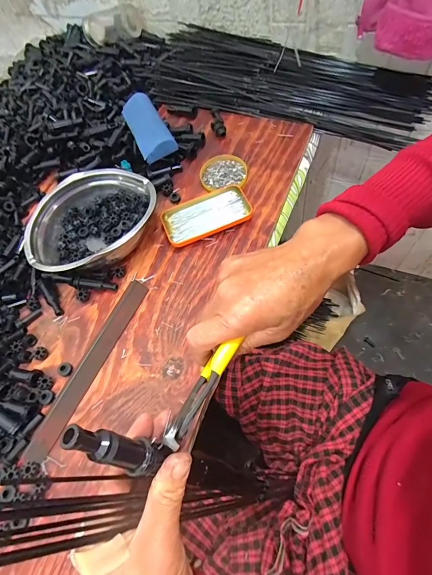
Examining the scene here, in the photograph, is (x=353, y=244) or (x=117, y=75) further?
(x=117, y=75)

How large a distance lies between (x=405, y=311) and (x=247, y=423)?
98.0 cm

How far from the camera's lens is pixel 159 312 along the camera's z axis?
0.495 m

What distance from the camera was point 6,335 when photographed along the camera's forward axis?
0.491m

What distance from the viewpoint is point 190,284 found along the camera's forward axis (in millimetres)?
511

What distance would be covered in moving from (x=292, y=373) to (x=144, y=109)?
1.822 ft

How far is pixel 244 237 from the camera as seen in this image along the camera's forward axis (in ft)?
1.780

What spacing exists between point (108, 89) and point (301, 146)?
0.439 m

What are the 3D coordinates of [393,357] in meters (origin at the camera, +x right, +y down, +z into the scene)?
(0.633, 0.252, 1.180)

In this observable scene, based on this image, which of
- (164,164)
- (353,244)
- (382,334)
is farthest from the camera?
(382,334)

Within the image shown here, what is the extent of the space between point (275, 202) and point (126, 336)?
32.7cm

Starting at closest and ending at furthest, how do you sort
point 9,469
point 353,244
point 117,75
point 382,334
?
point 353,244
point 9,469
point 117,75
point 382,334

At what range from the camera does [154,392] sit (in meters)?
0.439

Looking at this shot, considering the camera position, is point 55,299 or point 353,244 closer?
point 353,244

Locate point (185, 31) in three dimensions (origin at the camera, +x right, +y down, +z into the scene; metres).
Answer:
(-0.073, -0.619, 0.800)

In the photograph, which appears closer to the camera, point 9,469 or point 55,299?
point 9,469

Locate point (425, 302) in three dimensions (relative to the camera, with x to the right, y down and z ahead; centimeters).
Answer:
(80.1, 5.8, 126.7)

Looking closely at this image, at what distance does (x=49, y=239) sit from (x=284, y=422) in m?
0.488

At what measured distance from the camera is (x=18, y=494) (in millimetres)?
402

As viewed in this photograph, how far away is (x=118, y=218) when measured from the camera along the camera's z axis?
1.890 ft

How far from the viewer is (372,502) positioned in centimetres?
38.1

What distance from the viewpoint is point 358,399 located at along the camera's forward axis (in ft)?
1.603

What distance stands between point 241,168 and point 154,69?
14.58 inches
